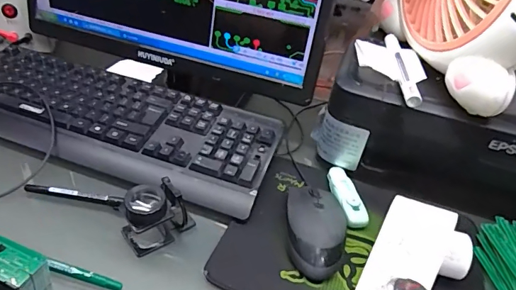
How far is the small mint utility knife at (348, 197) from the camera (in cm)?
47.9
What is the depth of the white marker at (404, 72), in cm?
48.7
